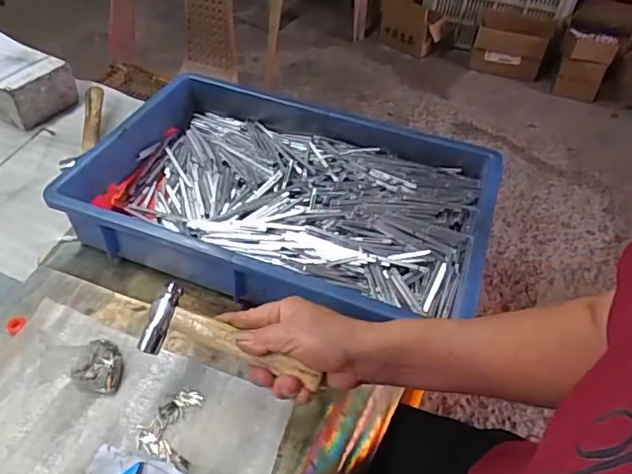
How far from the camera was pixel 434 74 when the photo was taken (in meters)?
1.753

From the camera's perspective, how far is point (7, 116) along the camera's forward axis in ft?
2.287

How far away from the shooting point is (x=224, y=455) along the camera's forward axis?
433 mm

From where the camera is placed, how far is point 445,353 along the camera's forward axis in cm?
39.3

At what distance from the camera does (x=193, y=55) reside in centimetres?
109.9

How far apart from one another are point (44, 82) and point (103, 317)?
36.8cm

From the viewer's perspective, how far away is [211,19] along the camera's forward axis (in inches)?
39.95

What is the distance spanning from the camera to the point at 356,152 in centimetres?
64.1

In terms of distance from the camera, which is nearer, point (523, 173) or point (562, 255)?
point (562, 255)

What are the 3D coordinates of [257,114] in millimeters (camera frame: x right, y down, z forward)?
(-78, -162, 694)

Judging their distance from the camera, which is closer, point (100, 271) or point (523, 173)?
point (100, 271)

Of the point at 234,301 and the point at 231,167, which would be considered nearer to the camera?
the point at 234,301

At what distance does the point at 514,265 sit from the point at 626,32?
86.6 centimetres

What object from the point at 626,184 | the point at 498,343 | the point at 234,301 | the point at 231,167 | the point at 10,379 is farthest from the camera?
the point at 626,184

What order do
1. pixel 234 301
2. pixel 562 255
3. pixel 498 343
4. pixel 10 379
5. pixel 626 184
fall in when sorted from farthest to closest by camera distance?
pixel 626 184 > pixel 562 255 > pixel 234 301 > pixel 10 379 > pixel 498 343

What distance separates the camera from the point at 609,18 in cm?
159.3

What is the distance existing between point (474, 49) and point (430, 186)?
134.8cm

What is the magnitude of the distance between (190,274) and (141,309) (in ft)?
0.194

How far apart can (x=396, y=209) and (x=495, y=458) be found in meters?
0.259

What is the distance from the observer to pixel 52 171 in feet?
2.124

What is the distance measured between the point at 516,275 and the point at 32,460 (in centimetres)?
108.4

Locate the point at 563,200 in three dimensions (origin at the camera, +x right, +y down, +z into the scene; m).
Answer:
(0.649, -0.097, 1.408)

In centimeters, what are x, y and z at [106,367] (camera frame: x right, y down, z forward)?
(-18.4, 11.4, 45.9)
